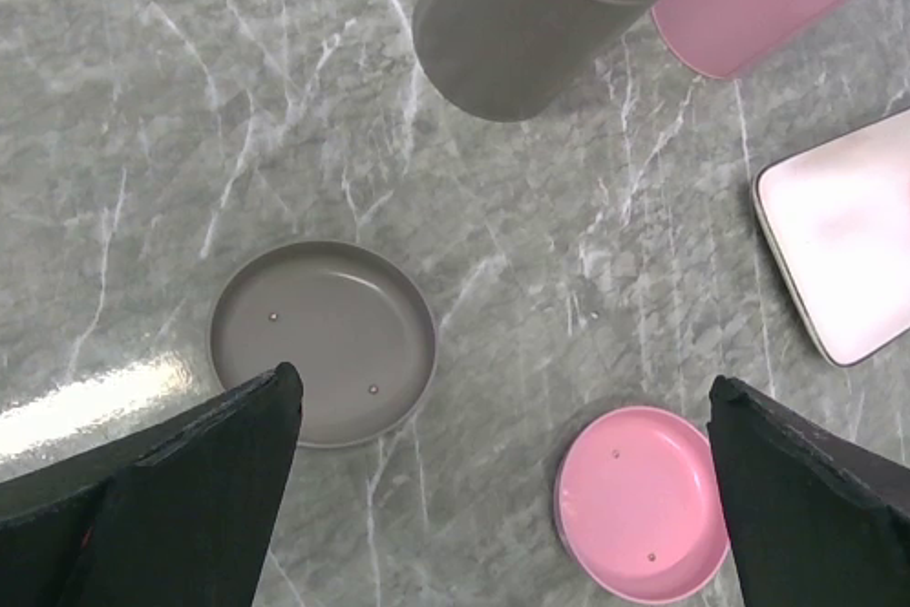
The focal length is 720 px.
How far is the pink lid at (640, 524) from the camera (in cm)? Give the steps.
Real size ≈ 11.2 cm
Endpoints: (618, 411), (657, 604)
Size in pixels = √((657 − 618)² + (604 − 411)²) = 197 px
Depth = focal length × real size ÷ size in pixels = 720 × 11.2 ÷ 197 = 40.9 cm
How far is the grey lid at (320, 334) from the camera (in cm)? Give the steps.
Real size ≈ 11.3 cm
Endpoints: (237, 273), (415, 405)
Size in pixels = √((415 − 237)² + (405 − 273)²) = 222 px
Depth = focal length × real size ÷ size in pixels = 720 × 11.3 ÷ 222 = 36.6 cm
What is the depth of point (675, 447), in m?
0.451
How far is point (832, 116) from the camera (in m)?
0.586
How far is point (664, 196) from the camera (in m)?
0.498
